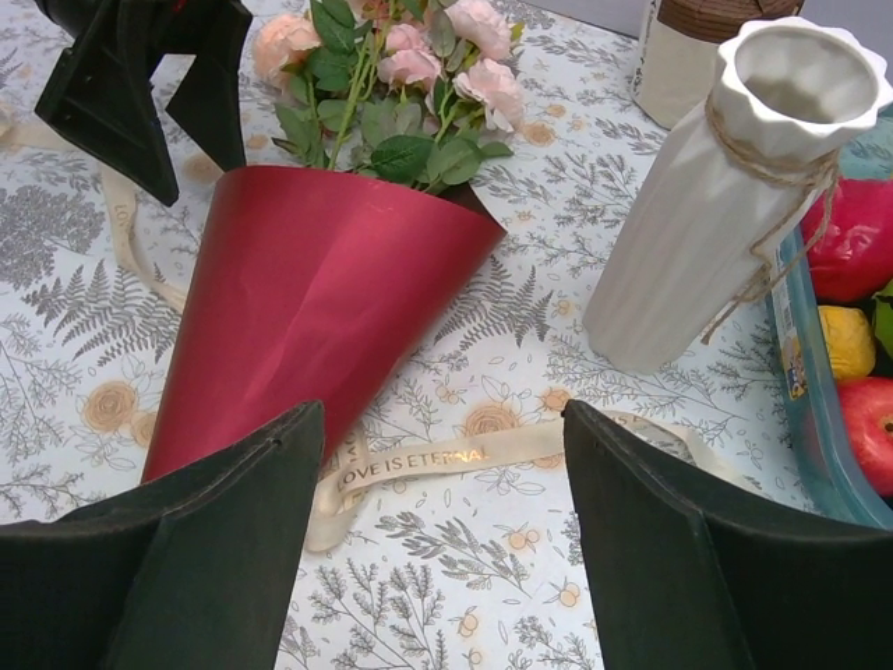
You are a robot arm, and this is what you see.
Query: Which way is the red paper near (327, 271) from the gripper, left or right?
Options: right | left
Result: left
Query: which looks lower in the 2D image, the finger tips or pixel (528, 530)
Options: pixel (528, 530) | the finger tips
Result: pixel (528, 530)
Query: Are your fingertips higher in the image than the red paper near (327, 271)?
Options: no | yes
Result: no
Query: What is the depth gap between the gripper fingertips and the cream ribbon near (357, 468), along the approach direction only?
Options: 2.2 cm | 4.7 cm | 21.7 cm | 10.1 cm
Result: 10.1 cm
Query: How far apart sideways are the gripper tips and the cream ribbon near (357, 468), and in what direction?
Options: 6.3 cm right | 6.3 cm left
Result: 6.3 cm left
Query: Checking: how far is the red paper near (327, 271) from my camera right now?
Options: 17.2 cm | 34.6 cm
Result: 34.6 cm
